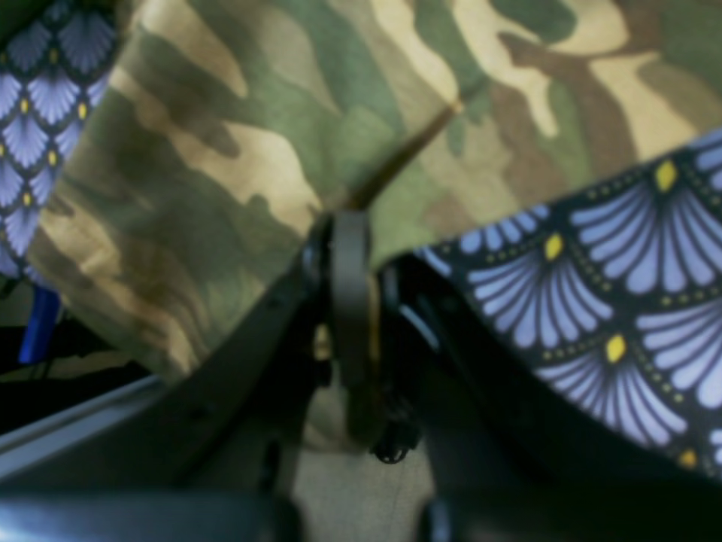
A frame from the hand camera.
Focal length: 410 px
Camera distance of pixel x=635, y=190?
=> That's 83 millimetres.
I want to know how far pixel x=36, y=207 is from the camera.
=> About 177 millimetres from the camera.
Which object, pixel x=50, y=128 or pixel x=417, y=28, has more distance to the camera?
=> It would be pixel x=50, y=128.
